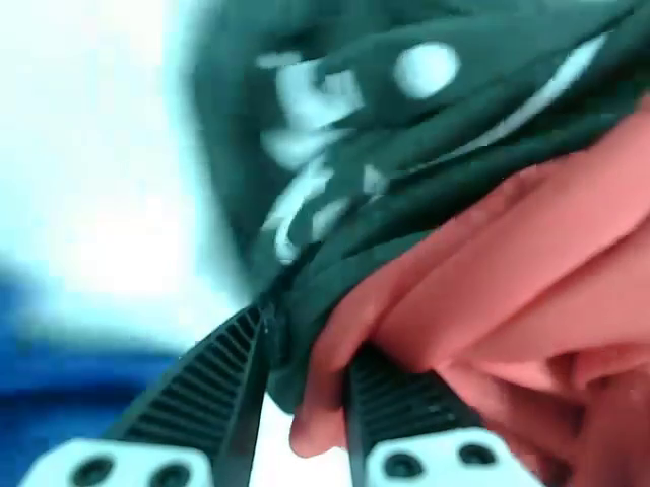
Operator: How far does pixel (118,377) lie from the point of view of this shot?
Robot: 191 millimeters
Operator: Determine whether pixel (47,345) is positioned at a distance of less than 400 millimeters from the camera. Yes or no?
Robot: yes
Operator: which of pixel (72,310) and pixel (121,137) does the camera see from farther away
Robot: pixel (72,310)
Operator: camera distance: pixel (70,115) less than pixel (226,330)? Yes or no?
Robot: no
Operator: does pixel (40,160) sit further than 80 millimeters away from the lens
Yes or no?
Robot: yes
